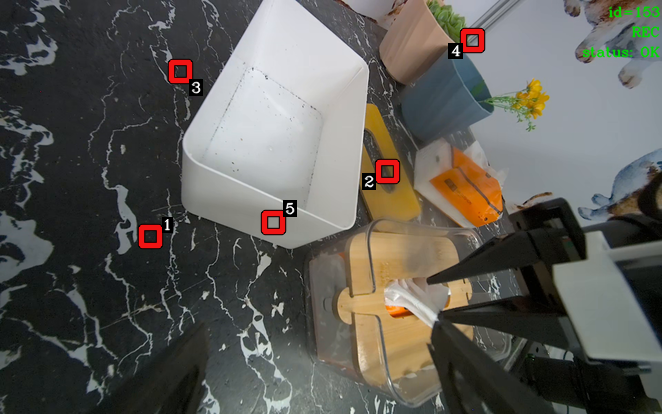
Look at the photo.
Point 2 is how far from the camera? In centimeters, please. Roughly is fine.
39
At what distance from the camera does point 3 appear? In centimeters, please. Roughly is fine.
24
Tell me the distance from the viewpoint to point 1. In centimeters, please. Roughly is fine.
18
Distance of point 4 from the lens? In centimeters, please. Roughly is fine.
72
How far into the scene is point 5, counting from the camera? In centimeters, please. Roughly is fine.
19
